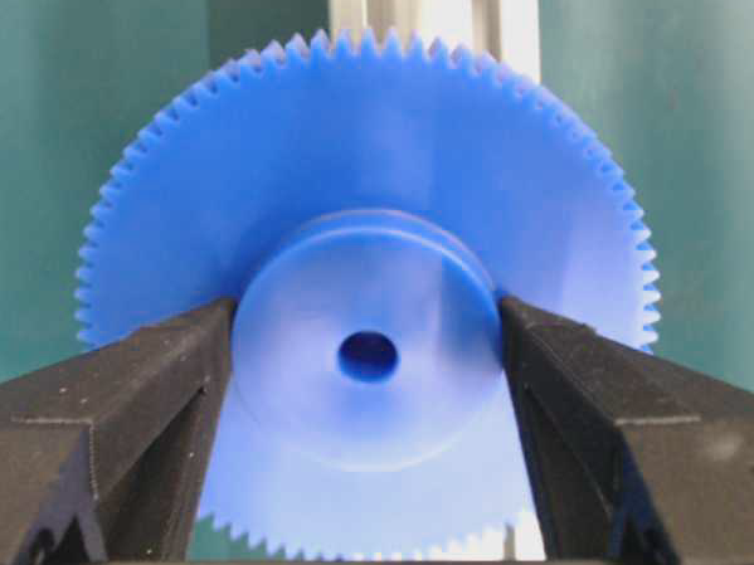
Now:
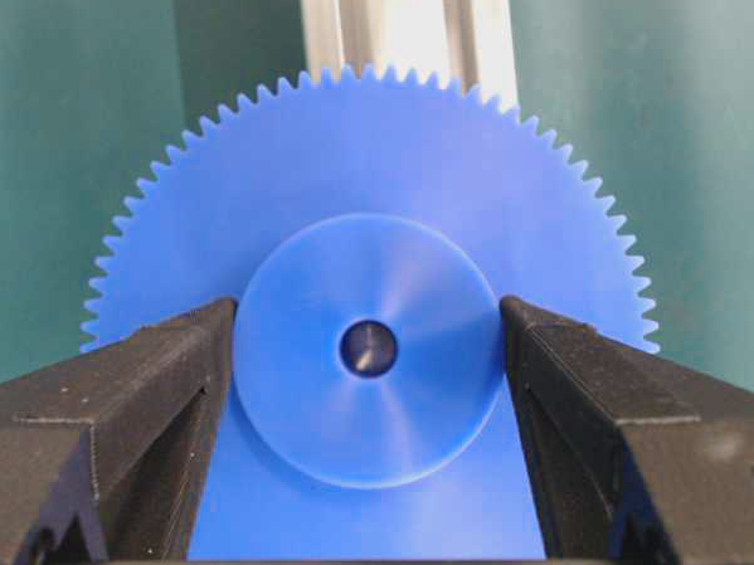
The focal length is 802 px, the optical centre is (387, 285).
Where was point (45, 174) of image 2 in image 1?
out of view
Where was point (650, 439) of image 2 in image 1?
on the gripper
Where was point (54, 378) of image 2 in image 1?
on the gripper
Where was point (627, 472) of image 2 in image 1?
on the gripper
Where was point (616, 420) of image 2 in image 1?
on the gripper
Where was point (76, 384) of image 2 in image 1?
on the gripper
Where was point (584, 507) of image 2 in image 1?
on the gripper
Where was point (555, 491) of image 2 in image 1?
on the gripper
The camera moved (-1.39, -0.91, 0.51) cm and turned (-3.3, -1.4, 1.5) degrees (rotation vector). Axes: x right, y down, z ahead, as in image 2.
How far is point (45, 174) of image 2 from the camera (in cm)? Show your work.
Same point in image 1: out of view, so can't triangulate
Estimated depth ≈ 24.2 cm
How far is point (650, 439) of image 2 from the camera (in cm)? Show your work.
Same point in image 1: it moves with the camera, so can't triangulate
Estimated depth ≈ 9.2 cm
